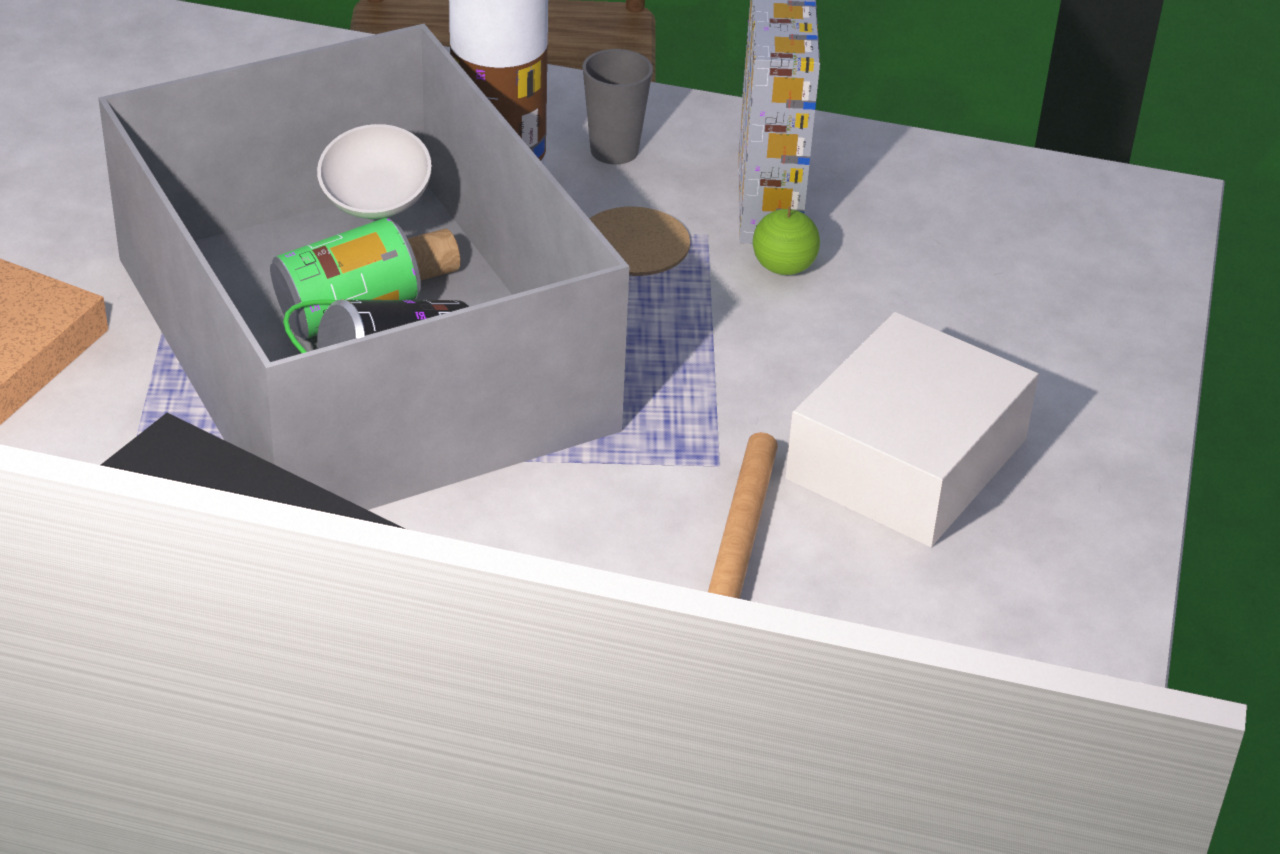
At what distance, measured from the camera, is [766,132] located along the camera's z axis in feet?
6.73

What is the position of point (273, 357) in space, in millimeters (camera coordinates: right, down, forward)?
(-312, -59, 1972)

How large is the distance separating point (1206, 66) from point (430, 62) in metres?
2.49

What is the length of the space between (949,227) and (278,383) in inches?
28.79

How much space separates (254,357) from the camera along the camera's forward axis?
1722 mm

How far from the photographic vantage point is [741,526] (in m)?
1.80

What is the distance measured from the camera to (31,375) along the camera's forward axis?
1.91 metres

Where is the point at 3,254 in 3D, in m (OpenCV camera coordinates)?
(-0.569, -0.154, 2.073)

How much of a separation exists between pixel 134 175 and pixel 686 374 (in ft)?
1.61

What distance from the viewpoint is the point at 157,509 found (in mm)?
1375

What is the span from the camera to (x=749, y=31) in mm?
2128

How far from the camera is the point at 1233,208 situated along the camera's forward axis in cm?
387.6

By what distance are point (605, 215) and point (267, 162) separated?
31.3 centimetres

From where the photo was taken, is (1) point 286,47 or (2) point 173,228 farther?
(1) point 286,47

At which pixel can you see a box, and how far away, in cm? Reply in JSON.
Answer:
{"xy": [777, 109], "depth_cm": 203.4}

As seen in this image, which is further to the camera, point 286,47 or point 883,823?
point 286,47

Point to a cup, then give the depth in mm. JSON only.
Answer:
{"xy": [616, 103], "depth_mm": 2166}

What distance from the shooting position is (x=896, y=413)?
6.038 feet

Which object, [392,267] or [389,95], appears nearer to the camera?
[392,267]
